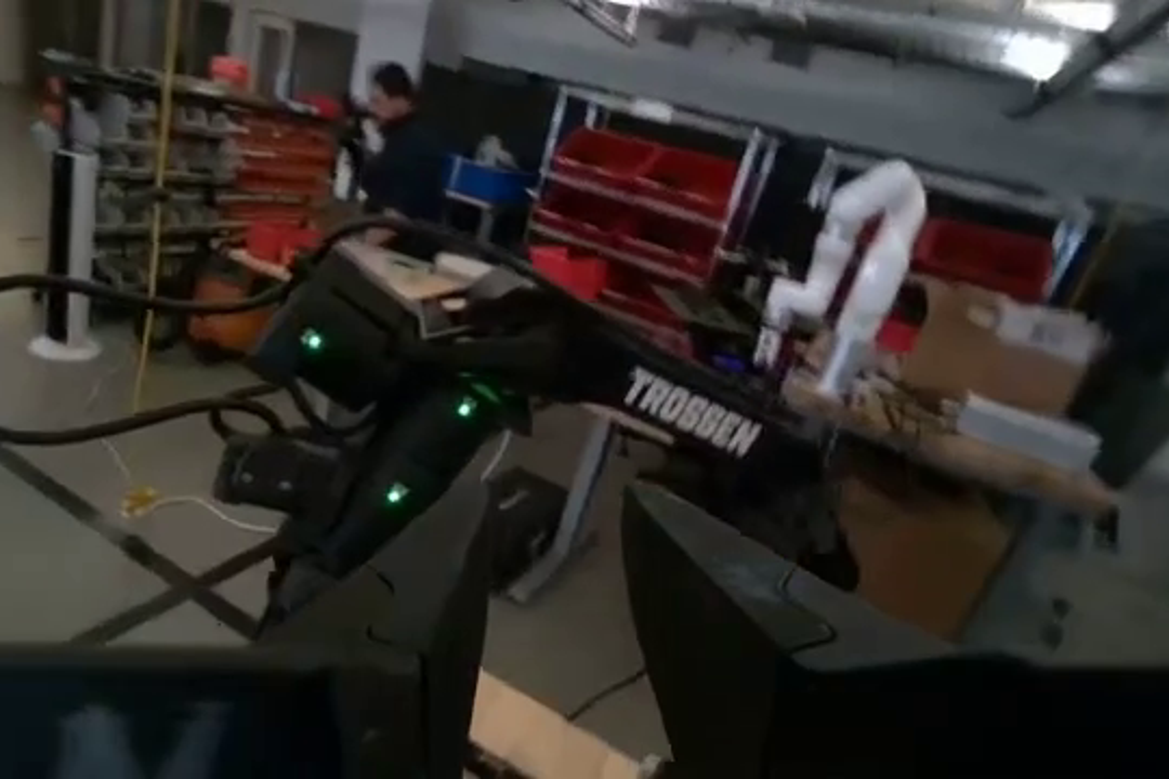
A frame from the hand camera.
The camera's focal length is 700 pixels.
Estimate the width of the red basket seen at 600,154: is it below 20 in?
yes
What 3D move in camera directions (left/right, up/down, forward/back) takes the red basket seen at 600,154 to the position of the blue basket seen at 490,185? (in inches) Positive means right and up and forward.
-26.3, -4.2, 10.1
